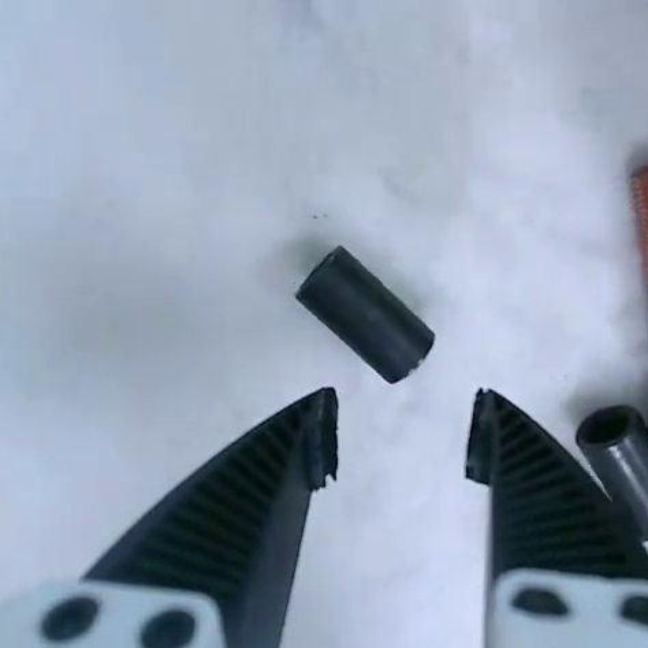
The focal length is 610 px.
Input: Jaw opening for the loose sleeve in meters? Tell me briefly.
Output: 0.018 metres wide.
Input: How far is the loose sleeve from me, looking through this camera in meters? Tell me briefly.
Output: Close to 0.159 metres.
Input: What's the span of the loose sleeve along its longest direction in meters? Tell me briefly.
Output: close to 0.037 metres
